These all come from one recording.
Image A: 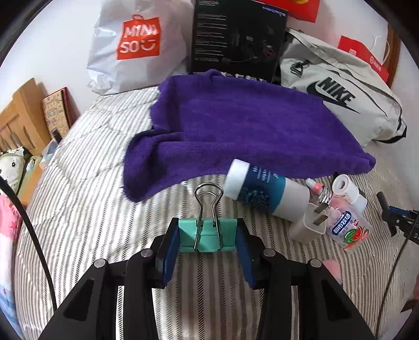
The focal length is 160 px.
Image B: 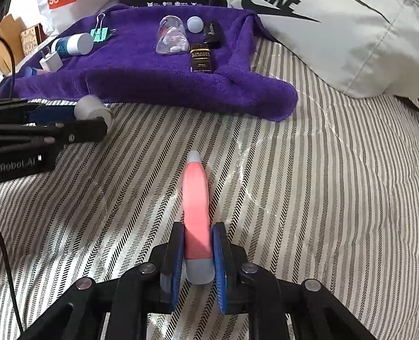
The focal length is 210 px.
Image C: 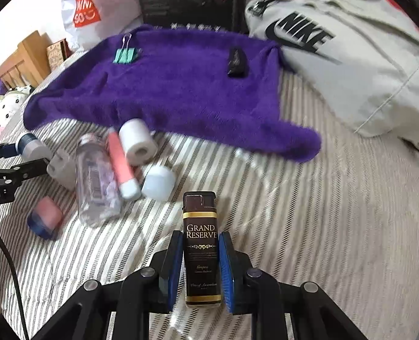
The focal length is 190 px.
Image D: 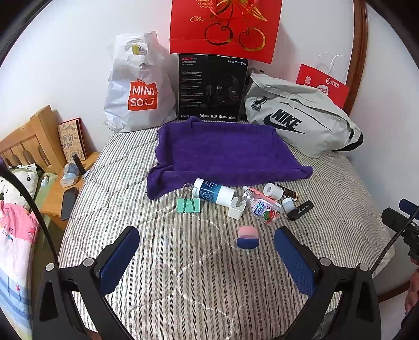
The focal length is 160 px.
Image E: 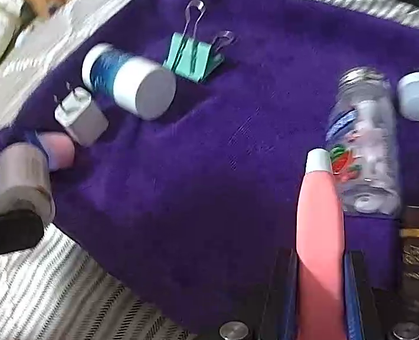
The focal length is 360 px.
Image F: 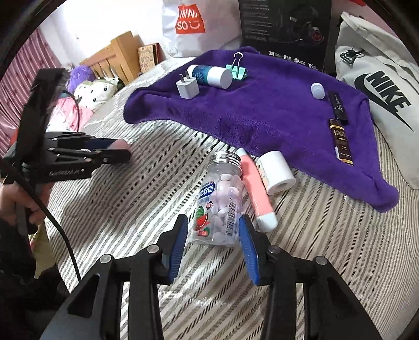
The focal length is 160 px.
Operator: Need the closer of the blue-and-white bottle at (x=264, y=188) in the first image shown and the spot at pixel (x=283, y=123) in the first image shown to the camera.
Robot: Measured from the camera, the closer of the blue-and-white bottle at (x=264, y=188) in the first image shown and the spot at pixel (x=283, y=123) in the first image shown is the blue-and-white bottle at (x=264, y=188) in the first image shown.
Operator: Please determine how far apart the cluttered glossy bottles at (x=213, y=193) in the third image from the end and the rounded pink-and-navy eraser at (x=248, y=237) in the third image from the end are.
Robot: Measured point to point, the cluttered glossy bottles at (x=213, y=193) in the third image from the end and the rounded pink-and-navy eraser at (x=248, y=237) in the third image from the end are 99 mm apart.
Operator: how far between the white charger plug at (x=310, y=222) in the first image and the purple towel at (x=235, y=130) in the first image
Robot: Measured point to point, the white charger plug at (x=310, y=222) in the first image and the purple towel at (x=235, y=130) in the first image are 149 mm apart.
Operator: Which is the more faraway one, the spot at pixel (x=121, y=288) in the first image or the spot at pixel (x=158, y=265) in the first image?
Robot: Ranking the spot at pixel (x=121, y=288) in the first image and the spot at pixel (x=158, y=265) in the first image by depth, the farther comes out as the spot at pixel (x=121, y=288) in the first image.
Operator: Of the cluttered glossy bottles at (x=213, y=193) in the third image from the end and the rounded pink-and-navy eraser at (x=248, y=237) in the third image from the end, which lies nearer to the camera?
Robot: Looking at the cluttered glossy bottles at (x=213, y=193) in the third image from the end and the rounded pink-and-navy eraser at (x=248, y=237) in the third image from the end, the camera sits closer to the rounded pink-and-navy eraser.
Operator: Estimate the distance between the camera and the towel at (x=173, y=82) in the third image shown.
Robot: Along the camera's viewing axis, the towel at (x=173, y=82) in the third image shown is 221 mm out.
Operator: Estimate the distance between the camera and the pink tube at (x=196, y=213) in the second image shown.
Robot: The pink tube at (x=196, y=213) in the second image shown lies at roughly 121 mm from the camera.
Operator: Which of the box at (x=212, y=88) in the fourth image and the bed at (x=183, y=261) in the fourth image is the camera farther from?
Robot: Of the box at (x=212, y=88) in the fourth image and the bed at (x=183, y=261) in the fourth image, the one sitting further away is the box.
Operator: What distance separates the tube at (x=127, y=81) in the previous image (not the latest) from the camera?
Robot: The tube at (x=127, y=81) in the previous image (not the latest) sits 231 mm from the camera.
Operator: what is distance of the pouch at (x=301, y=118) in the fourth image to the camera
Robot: The pouch at (x=301, y=118) in the fourth image has a depth from the camera of 400 mm.
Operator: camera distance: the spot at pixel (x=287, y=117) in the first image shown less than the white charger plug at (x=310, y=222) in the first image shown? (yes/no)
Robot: No
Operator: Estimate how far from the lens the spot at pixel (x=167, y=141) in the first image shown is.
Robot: The estimated depth of the spot at pixel (x=167, y=141) in the first image shown from the camera is 142 mm.
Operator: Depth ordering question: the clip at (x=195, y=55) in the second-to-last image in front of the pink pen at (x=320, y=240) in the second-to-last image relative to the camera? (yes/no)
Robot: No
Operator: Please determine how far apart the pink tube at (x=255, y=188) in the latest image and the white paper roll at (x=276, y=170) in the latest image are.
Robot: Straight-line distance, the pink tube at (x=255, y=188) in the latest image to the white paper roll at (x=276, y=170) in the latest image: 25 mm.
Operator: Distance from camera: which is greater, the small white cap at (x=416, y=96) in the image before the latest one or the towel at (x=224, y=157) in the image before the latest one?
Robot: Between the small white cap at (x=416, y=96) in the image before the latest one and the towel at (x=224, y=157) in the image before the latest one, the more distant from the lens is the towel.
